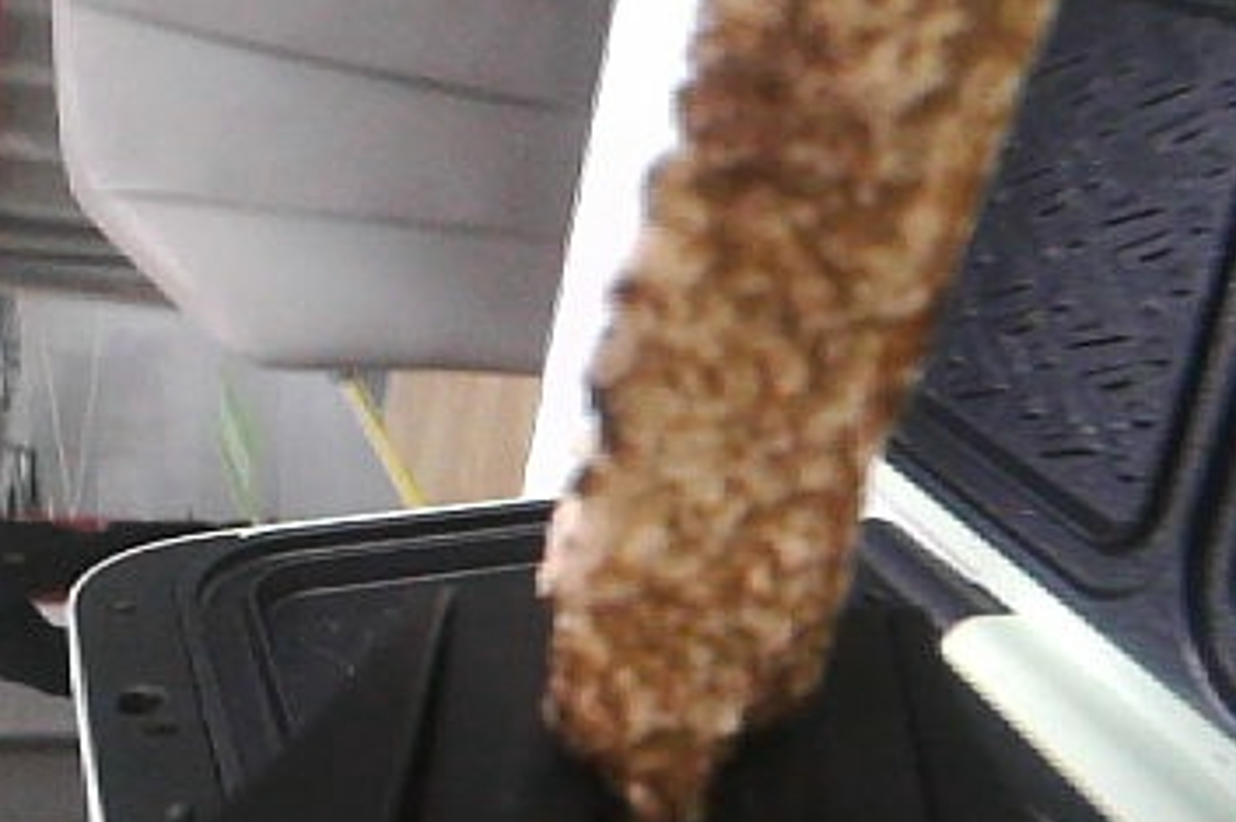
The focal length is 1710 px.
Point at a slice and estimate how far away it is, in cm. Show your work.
Pixel: (863, 169)
Opposite edges: (602, 323), (898, 410)
Size in the image = sqrt((898 - 602)^2 + (410 - 323)^2) = 309 px
Actual size ≈ 1.6 cm
Distance from the camera = focal length * actual size / size in the image = 1710 * 1.6 / 309 = 8.9 cm
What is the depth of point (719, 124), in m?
0.082
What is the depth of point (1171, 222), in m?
0.335
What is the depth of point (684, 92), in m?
0.082
